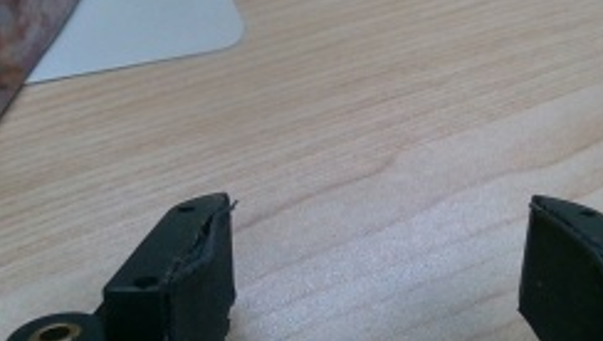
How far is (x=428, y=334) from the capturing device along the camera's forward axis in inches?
4.35

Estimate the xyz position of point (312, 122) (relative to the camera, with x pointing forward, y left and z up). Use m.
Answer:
(0.146, -0.003, 0.013)

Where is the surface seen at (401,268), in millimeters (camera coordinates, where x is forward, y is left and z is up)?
(120, -23, -22)

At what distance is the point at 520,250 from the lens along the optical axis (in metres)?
0.124

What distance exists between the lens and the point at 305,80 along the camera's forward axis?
0.512 ft

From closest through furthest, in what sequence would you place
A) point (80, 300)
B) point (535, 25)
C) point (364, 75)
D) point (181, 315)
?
1. point (181, 315)
2. point (80, 300)
3. point (364, 75)
4. point (535, 25)

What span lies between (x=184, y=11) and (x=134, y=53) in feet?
0.078

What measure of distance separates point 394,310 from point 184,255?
0.182 feet

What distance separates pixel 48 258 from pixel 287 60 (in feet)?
0.277

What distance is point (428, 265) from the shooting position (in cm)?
12.1

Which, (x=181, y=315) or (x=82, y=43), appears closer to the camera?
(x=181, y=315)

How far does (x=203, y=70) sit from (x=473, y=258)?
90 mm

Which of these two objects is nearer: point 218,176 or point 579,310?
point 579,310

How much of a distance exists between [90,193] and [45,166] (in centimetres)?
1.4

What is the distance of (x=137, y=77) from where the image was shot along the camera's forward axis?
0.153 metres

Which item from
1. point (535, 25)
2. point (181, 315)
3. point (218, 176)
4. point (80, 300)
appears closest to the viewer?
point (181, 315)

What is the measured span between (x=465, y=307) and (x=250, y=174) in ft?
0.196

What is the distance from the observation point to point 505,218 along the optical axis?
0.427ft

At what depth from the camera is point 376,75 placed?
6.28 inches

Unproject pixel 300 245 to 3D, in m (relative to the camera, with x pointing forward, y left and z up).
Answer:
(0.122, 0.000, -0.017)

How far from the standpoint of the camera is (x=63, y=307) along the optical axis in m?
0.110

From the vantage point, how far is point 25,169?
131 millimetres

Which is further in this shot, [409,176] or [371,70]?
[371,70]
